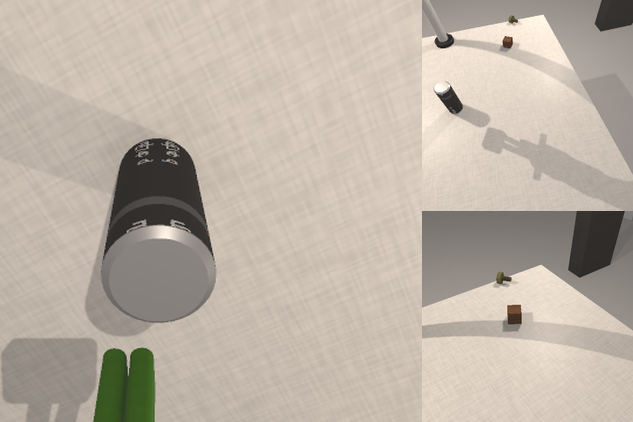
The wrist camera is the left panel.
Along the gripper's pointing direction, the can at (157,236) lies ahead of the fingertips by 3.9 in.
